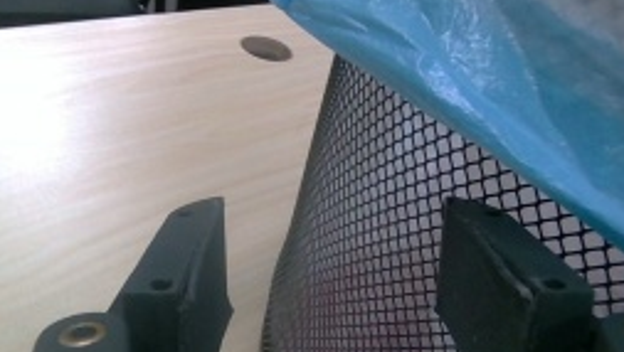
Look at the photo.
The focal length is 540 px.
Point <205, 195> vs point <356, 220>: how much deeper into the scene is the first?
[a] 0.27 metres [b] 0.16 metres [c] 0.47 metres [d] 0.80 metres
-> b
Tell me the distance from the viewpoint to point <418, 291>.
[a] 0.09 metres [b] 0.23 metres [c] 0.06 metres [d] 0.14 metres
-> d
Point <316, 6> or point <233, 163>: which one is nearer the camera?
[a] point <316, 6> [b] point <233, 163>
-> a
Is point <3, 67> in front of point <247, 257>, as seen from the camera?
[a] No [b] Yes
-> a
